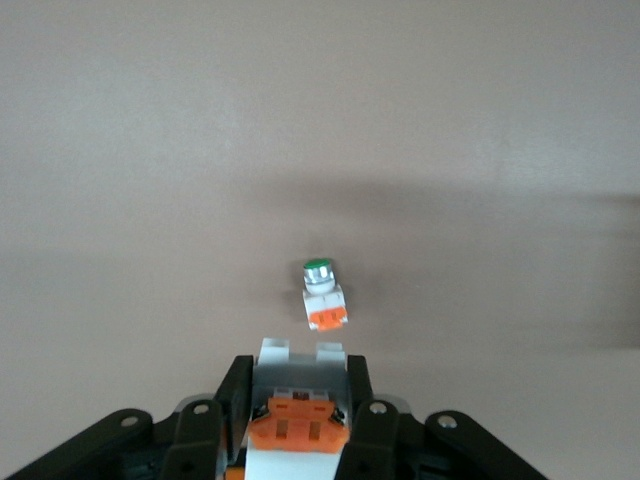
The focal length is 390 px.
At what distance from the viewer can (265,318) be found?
1.266 ft

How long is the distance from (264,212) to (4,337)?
0.899 feet

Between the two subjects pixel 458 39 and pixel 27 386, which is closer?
pixel 458 39

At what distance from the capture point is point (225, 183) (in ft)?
1.17

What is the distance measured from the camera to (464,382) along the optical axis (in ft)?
1.39

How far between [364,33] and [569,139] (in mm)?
226

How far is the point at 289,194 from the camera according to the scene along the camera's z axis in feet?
1.20

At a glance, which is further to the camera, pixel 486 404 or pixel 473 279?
pixel 486 404

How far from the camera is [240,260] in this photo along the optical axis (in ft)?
1.22

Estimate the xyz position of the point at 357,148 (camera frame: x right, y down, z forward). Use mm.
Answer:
(32, -89, 362)

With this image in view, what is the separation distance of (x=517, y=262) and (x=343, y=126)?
0.23 meters

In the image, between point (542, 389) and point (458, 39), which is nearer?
point (458, 39)

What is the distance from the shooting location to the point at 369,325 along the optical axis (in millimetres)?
398

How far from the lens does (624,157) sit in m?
0.39

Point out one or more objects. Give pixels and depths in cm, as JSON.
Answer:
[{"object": "button", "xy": [319, 275], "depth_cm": 35.8}]

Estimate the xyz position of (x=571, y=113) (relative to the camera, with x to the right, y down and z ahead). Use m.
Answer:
(0.243, -0.128, 0.375)

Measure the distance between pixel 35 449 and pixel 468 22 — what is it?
0.59m

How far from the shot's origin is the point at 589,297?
16.41 inches
